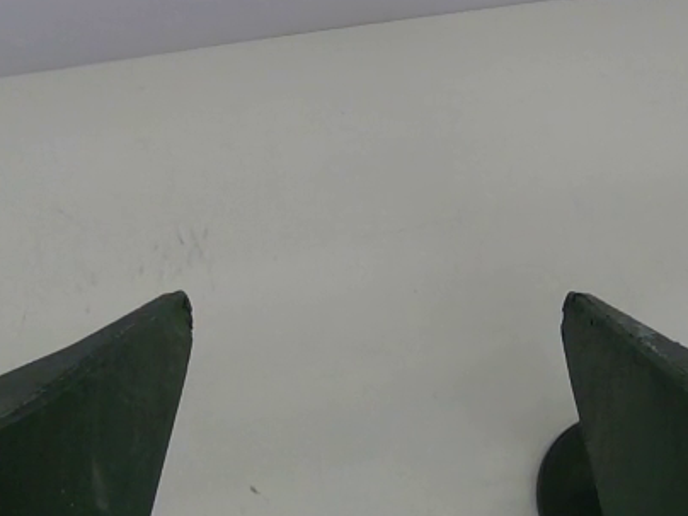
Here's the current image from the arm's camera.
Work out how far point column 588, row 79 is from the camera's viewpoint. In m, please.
The camera is 0.633 m from point column 588, row 79.
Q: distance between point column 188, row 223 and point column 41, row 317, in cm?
Around 12.8 cm.
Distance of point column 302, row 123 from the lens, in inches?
Point column 302, row 123 sits about 23.9 in away.
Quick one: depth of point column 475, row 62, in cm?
64.8 cm, roughly.
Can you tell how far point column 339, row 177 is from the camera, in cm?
About 57.3 cm.
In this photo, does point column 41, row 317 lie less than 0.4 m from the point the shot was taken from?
No.
